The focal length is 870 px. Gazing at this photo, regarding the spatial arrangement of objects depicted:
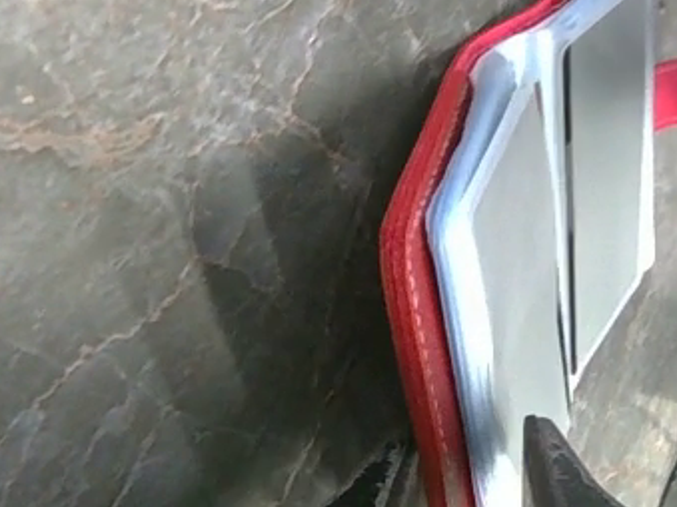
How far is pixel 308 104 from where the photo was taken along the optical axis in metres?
0.131

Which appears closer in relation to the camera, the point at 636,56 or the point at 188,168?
the point at 188,168

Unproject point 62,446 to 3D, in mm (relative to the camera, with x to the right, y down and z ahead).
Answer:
(-31, 23, 105)

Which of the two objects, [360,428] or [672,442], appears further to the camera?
[672,442]

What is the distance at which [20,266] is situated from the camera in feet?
0.320

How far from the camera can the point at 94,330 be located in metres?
0.106

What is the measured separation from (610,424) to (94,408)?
213 millimetres

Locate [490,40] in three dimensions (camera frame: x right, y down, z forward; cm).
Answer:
(2.9, -4.0, 16.3)

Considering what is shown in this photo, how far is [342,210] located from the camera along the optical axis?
0.141 meters

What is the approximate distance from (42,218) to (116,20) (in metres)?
0.023

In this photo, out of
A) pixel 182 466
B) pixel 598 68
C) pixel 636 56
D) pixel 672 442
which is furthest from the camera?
pixel 672 442

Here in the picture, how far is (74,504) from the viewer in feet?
0.352

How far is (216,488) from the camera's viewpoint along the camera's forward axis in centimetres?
12.7

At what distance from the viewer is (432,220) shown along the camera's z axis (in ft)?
0.413

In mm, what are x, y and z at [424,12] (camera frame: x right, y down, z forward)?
(15, -41, 151)

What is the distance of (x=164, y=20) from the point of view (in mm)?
108

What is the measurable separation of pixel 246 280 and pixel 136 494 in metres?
0.032

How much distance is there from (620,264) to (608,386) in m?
0.052

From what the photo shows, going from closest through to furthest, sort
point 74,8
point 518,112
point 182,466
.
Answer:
point 74,8, point 182,466, point 518,112

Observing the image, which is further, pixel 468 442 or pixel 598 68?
pixel 598 68

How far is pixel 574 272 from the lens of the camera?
20.5cm

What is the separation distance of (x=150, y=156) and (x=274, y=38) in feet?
0.086

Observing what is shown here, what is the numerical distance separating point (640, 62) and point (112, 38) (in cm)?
16.6
